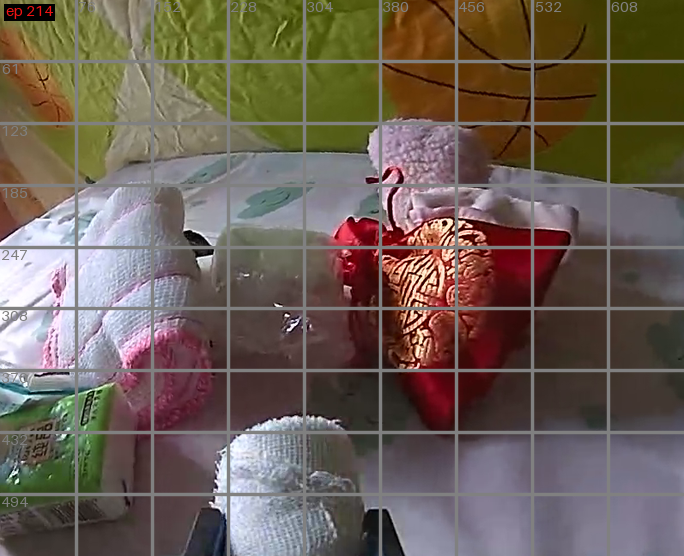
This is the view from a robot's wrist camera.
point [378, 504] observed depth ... 6.2 inches.
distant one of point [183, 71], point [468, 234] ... Point [183, 71].
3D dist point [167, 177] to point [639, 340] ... 18.2 inches.
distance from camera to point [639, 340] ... 8.1 inches.
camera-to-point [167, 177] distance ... 20.6 inches.
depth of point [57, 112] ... 23.9 inches.
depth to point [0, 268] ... 16.5 inches.
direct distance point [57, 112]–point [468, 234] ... 24.7 inches.
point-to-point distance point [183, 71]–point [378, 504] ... 16.6 inches.
